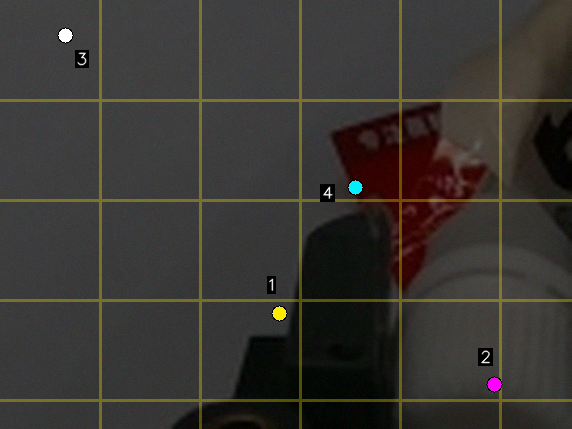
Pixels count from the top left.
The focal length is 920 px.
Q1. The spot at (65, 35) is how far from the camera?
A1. 0.394 metres

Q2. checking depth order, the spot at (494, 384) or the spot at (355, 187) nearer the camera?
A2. the spot at (494, 384)

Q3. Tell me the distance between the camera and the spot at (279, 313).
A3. 0.292 metres

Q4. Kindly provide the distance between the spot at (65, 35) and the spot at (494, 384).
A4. 0.345 metres

